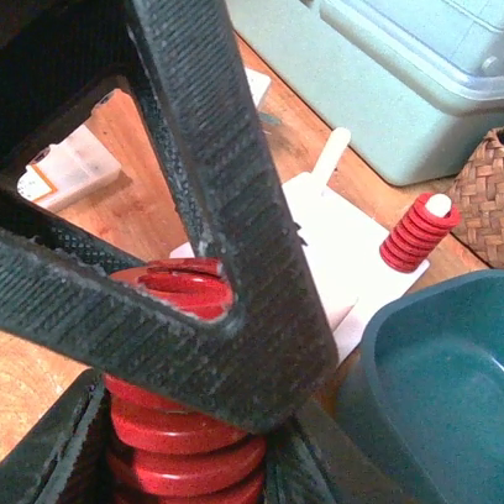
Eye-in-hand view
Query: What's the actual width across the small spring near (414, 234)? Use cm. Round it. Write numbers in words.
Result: three centimetres
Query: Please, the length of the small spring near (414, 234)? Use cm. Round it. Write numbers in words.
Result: six centimetres
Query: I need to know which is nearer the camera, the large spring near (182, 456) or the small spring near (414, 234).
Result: the large spring
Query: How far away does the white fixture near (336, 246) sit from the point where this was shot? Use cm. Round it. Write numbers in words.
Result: thirty-five centimetres
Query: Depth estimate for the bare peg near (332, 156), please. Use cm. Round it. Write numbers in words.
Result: thirty-five centimetres
